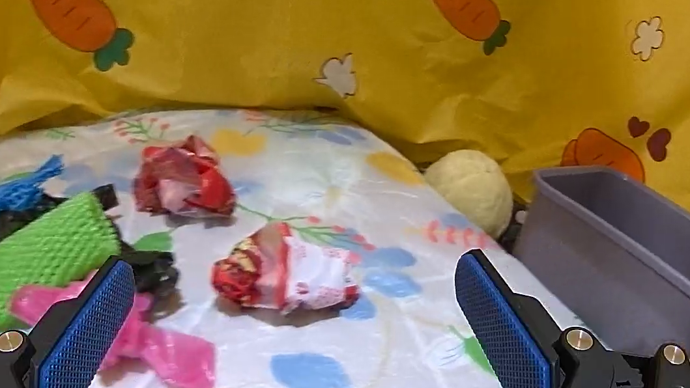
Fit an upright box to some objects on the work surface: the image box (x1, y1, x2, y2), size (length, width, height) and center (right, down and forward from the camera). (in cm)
1. red white candy wrapper: [212, 222, 359, 314]; [8.0, 6.1, 3.8]; [-3.5, 6.1, 25.1] cm

